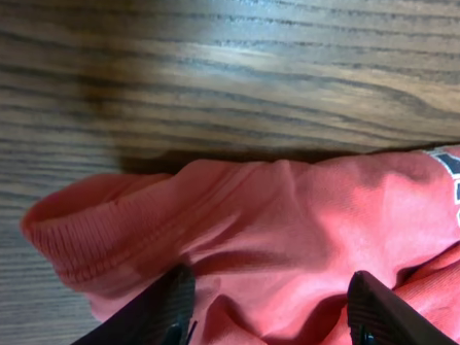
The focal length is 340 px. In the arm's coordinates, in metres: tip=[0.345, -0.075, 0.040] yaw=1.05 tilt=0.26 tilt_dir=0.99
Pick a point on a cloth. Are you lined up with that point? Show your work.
Cloth: at (303, 205)
Going straight down, the gripper lands at: (259, 251)
Offset right in the image ≈ 0.016 m
Offset up in the image ≈ 0.009 m
Image right, in the arm's axes = (cos(yaw), sin(yaw)) = (cos(1.05), sin(1.05)) = (0.498, 0.867)
Image up, in the arm's axes = (-sin(yaw), cos(yaw)) = (-0.867, 0.498)
Move = offset right × image right + offset up × image up = 0.016 × (0.498, 0.867) + 0.009 × (-0.867, 0.498) = (0.000, 0.018) m
New position = tip + move = (0.345, -0.075) + (0.000, 0.018) = (0.345, -0.057) m
Length of the move = √(0.000² + 0.018²) = 0.018 m
Lined up (within 0.02 m)? 0.018 < 0.02, so yes
